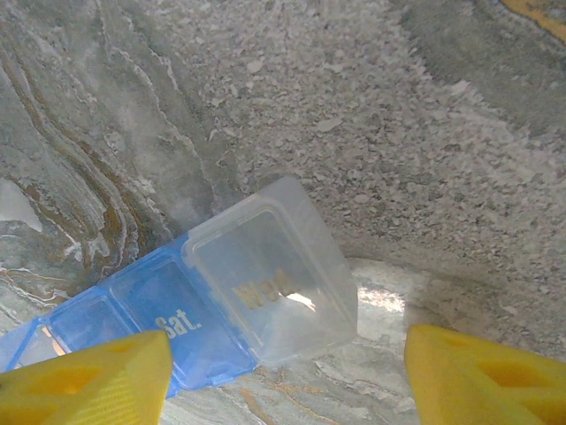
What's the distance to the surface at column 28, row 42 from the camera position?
Around 9.8 centimeters
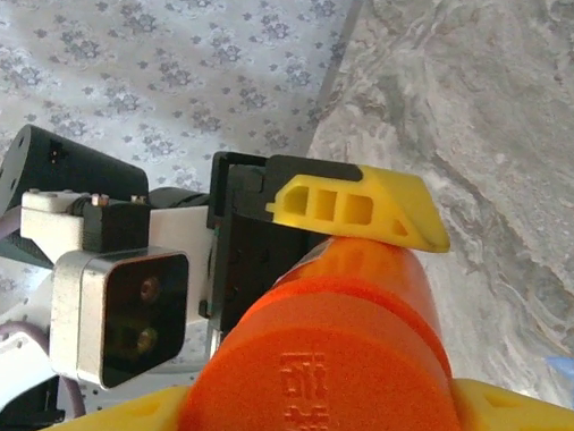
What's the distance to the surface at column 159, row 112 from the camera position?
Around 71.6 centimeters
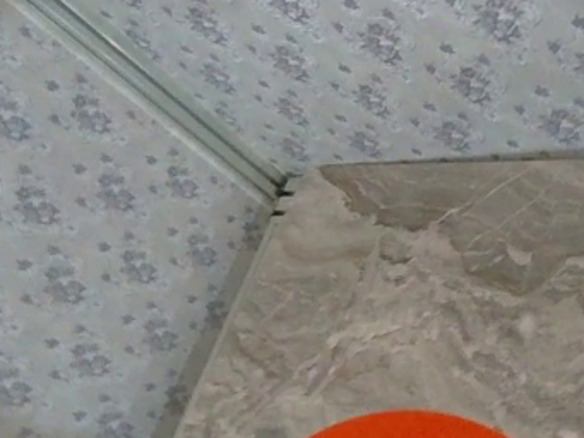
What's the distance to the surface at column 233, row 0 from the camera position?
Around 62.6 centimeters
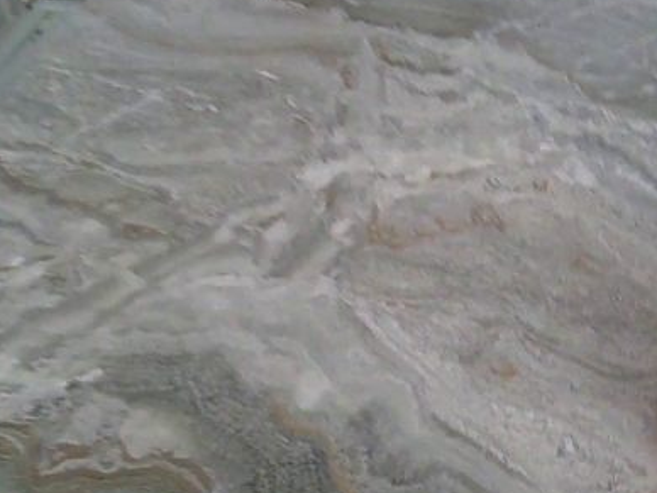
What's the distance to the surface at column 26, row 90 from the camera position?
Around 32.5 centimeters
